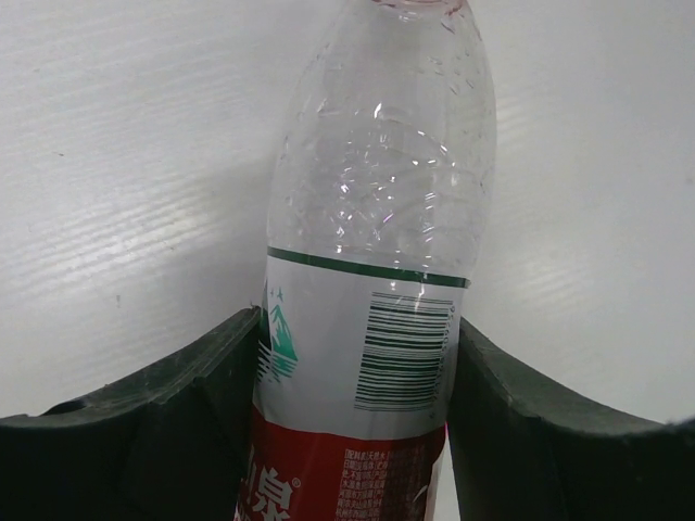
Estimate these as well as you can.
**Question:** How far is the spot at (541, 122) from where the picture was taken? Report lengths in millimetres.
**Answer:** The spot at (541, 122) sits about 200 mm away.

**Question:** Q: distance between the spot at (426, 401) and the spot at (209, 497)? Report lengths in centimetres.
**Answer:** Approximately 4.9 cm.

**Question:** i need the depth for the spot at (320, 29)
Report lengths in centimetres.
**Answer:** Approximately 17.9 cm.

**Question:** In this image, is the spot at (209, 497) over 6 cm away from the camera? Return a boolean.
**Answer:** true

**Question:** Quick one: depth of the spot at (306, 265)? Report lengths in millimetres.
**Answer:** Around 105 mm.

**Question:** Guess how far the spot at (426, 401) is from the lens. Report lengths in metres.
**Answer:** Maybe 0.104 m.

